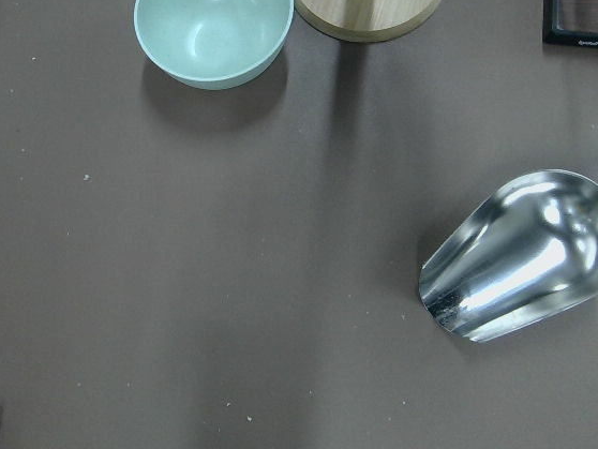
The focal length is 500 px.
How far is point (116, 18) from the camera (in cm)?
48.2
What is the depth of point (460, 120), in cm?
42.2
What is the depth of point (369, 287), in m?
0.395
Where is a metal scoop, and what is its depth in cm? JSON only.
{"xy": [518, 264], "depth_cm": 36.3}
